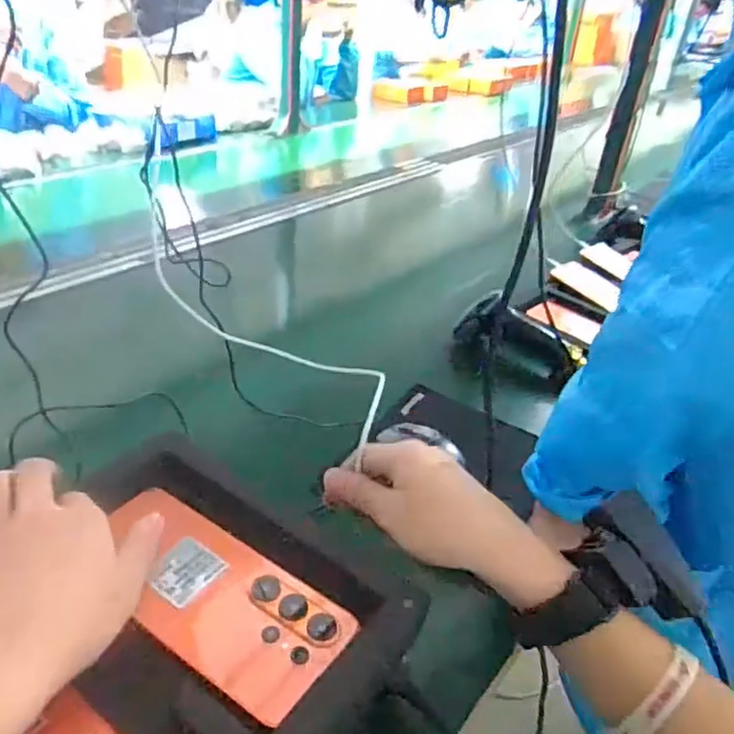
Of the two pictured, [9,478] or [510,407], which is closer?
[9,478]

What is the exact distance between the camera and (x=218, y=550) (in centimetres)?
38.9

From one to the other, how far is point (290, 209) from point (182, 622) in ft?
3.46

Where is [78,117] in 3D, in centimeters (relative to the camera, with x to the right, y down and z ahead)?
(-74.4, -64.4, 165.5)

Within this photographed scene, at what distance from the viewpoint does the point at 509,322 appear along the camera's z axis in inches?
34.03

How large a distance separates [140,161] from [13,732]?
1498mm

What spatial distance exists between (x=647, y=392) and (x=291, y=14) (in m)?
1.55

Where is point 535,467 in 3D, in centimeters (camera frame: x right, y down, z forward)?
(15.5, 9.3, 60.1)

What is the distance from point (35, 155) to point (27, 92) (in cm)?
20.3

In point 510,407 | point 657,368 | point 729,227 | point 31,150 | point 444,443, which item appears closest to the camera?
point 729,227

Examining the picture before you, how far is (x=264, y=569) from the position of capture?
37.9 centimetres

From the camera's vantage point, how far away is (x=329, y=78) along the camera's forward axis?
2.28 meters

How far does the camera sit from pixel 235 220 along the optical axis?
1.26m

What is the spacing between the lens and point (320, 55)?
7.199 ft

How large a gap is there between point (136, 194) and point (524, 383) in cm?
115.5

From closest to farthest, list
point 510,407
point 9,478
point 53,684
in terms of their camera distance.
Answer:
point 53,684 < point 9,478 < point 510,407

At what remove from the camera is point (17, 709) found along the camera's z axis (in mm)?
246

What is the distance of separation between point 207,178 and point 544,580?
166.1 centimetres

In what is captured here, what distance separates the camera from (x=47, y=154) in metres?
1.47

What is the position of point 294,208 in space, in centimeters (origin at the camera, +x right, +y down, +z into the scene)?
(-14.7, -32.0, 130.6)

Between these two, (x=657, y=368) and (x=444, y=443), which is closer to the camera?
(x=657, y=368)

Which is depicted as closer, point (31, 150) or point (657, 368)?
point (657, 368)

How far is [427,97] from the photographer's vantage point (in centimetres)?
229.7
